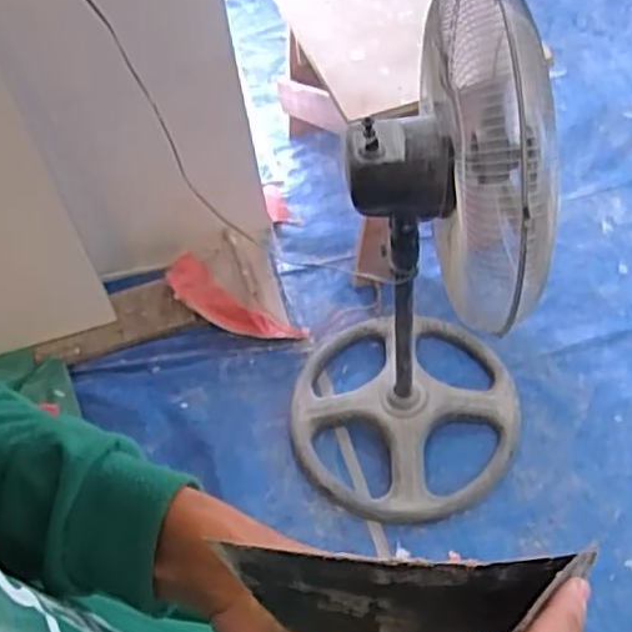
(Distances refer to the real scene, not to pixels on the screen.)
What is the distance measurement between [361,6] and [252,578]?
1.401 m

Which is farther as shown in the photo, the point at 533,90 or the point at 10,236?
the point at 10,236

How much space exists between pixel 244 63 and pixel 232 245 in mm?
644

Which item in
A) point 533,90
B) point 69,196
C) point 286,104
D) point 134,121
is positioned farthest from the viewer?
point 286,104

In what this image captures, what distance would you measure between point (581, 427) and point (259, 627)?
1296 millimetres

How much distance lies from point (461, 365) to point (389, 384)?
0.169 metres

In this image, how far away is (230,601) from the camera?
13.83 inches

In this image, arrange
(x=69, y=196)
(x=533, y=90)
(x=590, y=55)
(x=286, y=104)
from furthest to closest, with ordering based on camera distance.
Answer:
(x=590, y=55) > (x=286, y=104) > (x=69, y=196) > (x=533, y=90)

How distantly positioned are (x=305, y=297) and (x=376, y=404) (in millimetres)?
341

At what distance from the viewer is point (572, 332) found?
1614 mm

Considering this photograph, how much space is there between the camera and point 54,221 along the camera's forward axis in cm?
152.7

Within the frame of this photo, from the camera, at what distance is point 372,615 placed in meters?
0.307

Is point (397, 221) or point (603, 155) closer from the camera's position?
point (397, 221)

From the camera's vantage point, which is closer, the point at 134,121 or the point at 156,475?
the point at 156,475

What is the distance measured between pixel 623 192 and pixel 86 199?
47.48 inches

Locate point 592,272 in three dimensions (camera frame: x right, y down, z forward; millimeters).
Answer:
(613, -95, 1695)

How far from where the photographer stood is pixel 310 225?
1.858 m

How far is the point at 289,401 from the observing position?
1.643 meters

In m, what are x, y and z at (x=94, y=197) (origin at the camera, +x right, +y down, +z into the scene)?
(-0.452, -0.240, 1.609)

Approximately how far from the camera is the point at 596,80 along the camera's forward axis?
6.595 feet

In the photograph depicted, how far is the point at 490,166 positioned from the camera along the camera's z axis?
1.043 m

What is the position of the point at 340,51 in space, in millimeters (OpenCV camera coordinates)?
(45, -479, 1427)

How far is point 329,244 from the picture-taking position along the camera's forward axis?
179.1 cm
